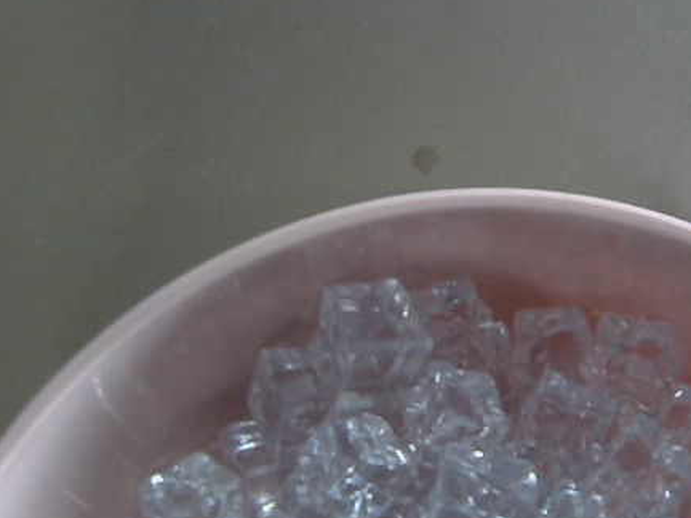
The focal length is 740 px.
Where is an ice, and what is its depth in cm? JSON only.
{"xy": [192, 502], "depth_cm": 17.8}
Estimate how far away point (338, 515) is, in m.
0.18
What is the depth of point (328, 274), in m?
0.15
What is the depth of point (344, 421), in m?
0.18
